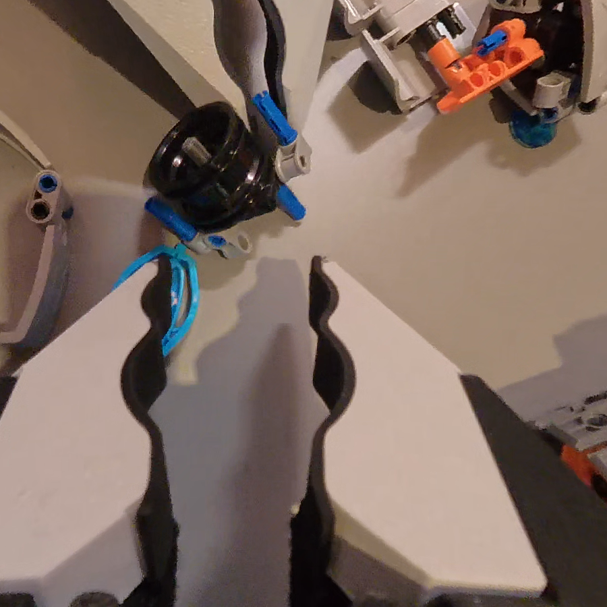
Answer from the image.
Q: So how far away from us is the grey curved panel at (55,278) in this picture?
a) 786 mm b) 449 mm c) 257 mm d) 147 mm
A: d) 147 mm
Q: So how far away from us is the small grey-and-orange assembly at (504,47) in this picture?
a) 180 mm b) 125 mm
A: a) 180 mm
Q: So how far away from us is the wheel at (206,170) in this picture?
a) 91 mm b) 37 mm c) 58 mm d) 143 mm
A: d) 143 mm
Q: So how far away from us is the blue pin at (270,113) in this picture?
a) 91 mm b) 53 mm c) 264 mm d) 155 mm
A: d) 155 mm
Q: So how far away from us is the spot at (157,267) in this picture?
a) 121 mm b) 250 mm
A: a) 121 mm
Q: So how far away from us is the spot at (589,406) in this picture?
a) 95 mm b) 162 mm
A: b) 162 mm
